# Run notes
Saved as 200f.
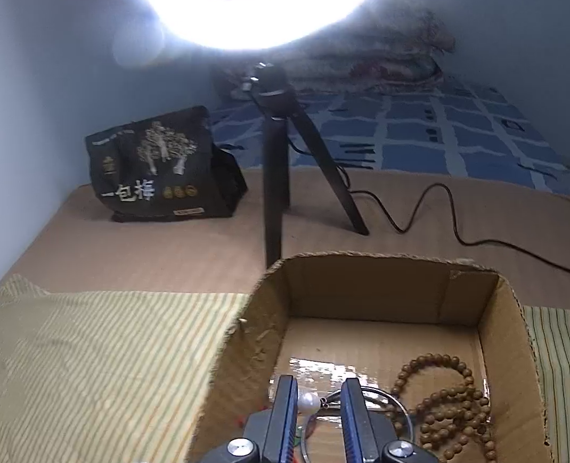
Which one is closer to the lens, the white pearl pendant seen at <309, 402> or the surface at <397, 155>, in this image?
the white pearl pendant seen at <309, 402>
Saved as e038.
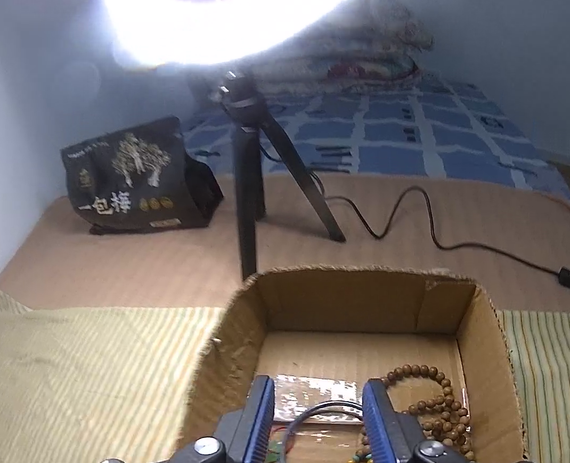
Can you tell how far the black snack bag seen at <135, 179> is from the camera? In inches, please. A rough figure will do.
approx. 16 in
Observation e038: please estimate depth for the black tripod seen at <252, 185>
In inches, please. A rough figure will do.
approx. 11 in
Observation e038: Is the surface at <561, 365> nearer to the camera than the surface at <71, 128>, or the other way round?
the surface at <561, 365>
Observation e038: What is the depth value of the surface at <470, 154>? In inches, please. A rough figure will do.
approx. 21 in
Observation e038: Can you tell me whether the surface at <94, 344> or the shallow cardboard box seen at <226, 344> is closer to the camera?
the shallow cardboard box seen at <226, 344>
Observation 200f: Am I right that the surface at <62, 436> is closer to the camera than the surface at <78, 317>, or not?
yes
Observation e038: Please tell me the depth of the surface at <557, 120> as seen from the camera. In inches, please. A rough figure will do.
approx. 44 in
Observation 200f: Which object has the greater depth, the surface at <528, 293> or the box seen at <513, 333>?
the surface at <528, 293>
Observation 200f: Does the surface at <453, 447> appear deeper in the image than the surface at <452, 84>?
no
